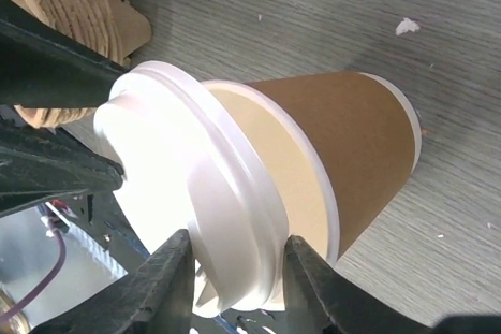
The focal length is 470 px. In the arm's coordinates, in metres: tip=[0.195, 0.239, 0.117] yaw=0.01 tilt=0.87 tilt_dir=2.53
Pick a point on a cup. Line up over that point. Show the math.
Cup: at (340, 150)
Spot straight below the gripper: (395, 156)
Gap right in the picture ≈ 0.014 m (as if seen from straight overhead; perspective puts the point's pixel left of the landing spot)
Gap up in the picture ≈ 0.025 m
Picture right, in the arm's axes = (cos(yaw), sin(yaw)) = (cos(0.01), sin(0.01)) = (1.000, 0.010)
Picture up, in the arm's axes = (-sin(yaw), cos(yaw)) = (-0.010, 1.000)
Move = gap right × picture right + gap up × picture up = 0.014 × (1.000, 0.010) + 0.025 × (-0.010, 1.000) = (0.014, 0.025) m
Target = tip + move = (0.195, 0.239) + (0.014, 0.025) = (0.209, 0.264) m
Distance to move = √(0.014² + 0.025²) = 0.029 m
Lined up to begin with (within 0.02 m)? 0.029 ≥ 0.02, so no
